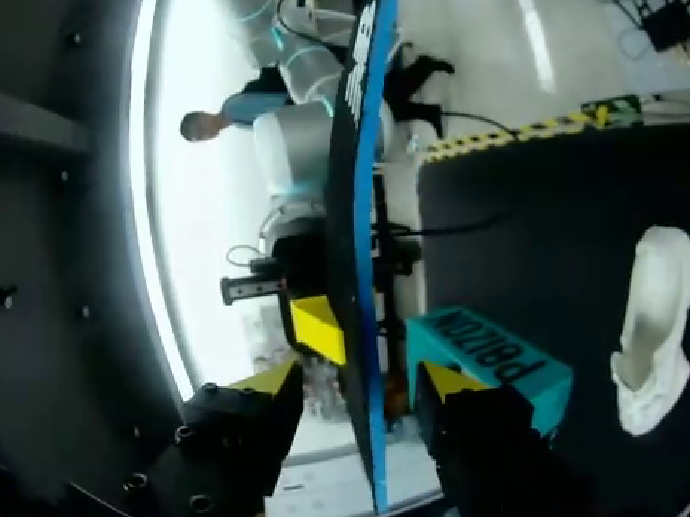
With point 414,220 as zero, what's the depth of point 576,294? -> -2.31 m
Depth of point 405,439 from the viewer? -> 3.09 m
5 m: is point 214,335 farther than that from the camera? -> No
